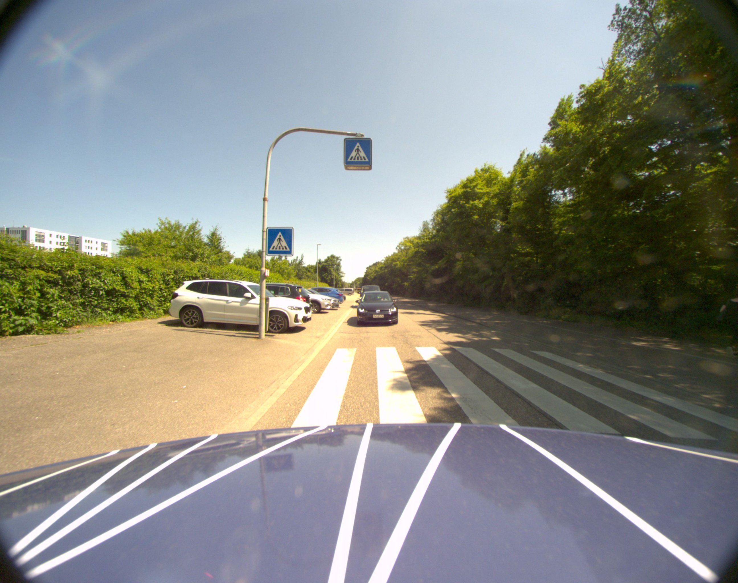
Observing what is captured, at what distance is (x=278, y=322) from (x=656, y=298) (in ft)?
56.2

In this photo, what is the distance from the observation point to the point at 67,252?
7.16m

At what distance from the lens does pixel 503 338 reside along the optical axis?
9.55 m

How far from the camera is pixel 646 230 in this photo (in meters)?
10.1

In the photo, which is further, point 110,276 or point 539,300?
point 539,300

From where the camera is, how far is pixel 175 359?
18.4ft

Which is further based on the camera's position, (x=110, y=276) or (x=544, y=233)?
(x=544, y=233)

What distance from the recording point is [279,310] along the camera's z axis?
835 centimetres

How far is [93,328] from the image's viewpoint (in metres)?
7.71

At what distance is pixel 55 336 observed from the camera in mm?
6476

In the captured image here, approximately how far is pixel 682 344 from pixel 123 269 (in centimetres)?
1841

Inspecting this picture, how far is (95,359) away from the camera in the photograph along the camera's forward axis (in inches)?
206

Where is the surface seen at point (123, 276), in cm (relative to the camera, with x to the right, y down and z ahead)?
(-816, -59, 856)

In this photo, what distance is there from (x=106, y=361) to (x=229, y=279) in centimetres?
1068

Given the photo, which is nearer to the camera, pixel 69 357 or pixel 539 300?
pixel 69 357

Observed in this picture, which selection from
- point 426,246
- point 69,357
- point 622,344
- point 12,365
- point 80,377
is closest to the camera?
point 80,377

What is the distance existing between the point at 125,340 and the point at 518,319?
1680cm

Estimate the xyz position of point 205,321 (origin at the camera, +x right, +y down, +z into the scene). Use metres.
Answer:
(-5.42, 0.88, 8.50)

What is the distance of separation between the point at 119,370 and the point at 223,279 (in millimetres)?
10555

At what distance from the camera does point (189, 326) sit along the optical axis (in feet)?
28.1

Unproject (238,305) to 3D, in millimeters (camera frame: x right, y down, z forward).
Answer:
(-4299, 354, 8464)

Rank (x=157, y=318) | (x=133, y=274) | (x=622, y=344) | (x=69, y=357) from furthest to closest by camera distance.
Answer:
(x=157, y=318)
(x=133, y=274)
(x=622, y=344)
(x=69, y=357)

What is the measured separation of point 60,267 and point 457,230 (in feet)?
71.2
